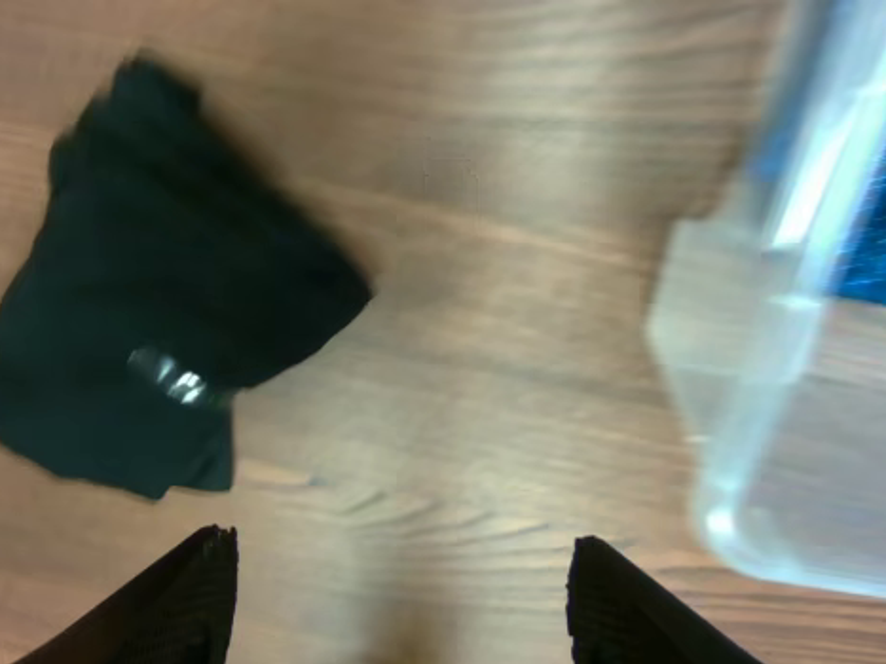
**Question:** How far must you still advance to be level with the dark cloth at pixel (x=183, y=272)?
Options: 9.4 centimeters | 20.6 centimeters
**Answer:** 20.6 centimeters

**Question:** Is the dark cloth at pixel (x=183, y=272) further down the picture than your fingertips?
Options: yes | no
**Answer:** no

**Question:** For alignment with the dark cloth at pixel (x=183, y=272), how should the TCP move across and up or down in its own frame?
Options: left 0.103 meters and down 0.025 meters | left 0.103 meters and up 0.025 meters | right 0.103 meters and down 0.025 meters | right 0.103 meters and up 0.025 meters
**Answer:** left 0.103 meters and down 0.025 meters

